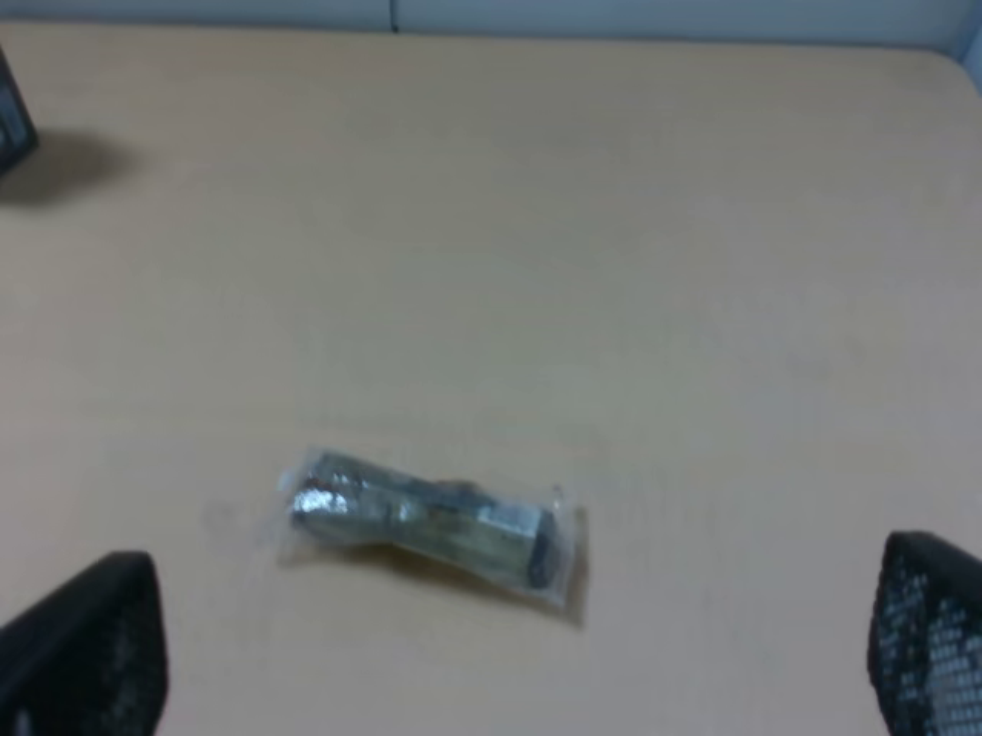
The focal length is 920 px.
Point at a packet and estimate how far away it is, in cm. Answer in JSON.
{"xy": [438, 523], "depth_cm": 37.8}
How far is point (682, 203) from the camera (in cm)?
55.8
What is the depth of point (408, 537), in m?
0.379
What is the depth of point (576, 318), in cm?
49.9
